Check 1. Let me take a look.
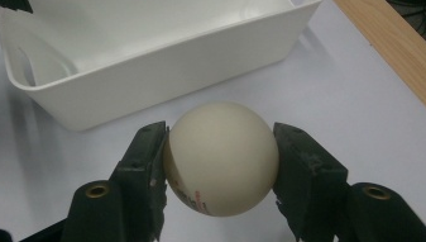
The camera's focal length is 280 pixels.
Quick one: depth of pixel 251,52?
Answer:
approximately 28.2 cm
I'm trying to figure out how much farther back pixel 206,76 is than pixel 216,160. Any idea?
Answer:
approximately 21.3 cm
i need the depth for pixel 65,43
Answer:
approximately 27.7 cm
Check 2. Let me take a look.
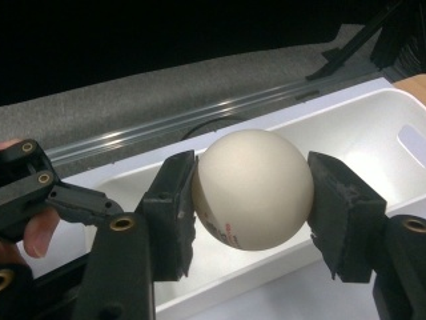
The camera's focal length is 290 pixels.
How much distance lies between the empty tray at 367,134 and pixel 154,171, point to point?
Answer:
approximately 21.3 cm
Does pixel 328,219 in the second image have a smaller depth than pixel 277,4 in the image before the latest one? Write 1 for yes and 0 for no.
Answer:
1
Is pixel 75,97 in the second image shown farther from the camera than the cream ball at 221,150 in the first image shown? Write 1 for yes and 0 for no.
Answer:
1
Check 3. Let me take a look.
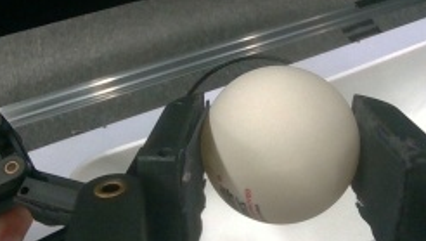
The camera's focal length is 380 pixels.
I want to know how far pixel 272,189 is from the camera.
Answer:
approximately 8.3 cm
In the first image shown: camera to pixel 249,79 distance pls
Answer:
approximately 32.3 cm
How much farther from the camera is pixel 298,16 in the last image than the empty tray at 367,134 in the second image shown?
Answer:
102.4 cm
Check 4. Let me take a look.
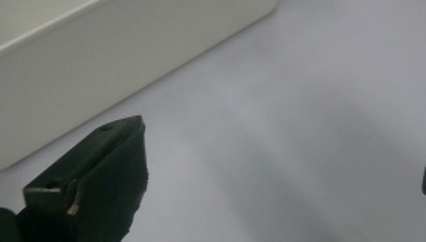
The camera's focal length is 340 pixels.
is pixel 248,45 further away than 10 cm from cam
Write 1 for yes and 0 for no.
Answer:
1
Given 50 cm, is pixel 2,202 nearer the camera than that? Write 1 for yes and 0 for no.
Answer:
1
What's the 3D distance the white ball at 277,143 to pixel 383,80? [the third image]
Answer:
approximately 19.0 cm
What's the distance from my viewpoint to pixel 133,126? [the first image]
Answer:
approximately 28.3 cm
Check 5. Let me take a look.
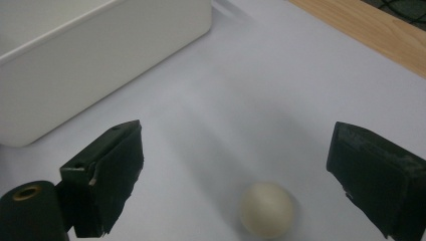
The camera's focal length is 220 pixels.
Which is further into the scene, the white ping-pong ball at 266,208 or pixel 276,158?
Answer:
pixel 276,158
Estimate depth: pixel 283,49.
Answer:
approximately 26.4 cm
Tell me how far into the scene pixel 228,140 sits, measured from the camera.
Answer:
approximately 21.5 cm
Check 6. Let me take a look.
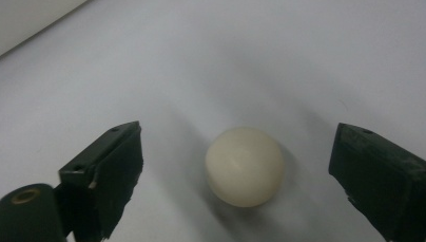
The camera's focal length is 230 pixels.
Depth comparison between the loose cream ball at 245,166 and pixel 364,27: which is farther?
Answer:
pixel 364,27
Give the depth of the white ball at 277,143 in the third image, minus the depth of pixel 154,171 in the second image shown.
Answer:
-13.9 cm
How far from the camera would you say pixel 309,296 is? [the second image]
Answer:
approximately 24.5 cm
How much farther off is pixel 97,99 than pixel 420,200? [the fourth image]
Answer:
approximately 4.5 cm
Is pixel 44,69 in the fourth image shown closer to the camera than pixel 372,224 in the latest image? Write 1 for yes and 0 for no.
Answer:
0
